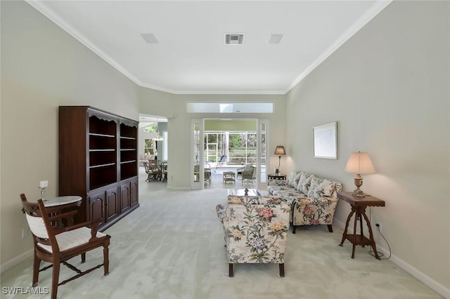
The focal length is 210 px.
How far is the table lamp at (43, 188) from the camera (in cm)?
270.3
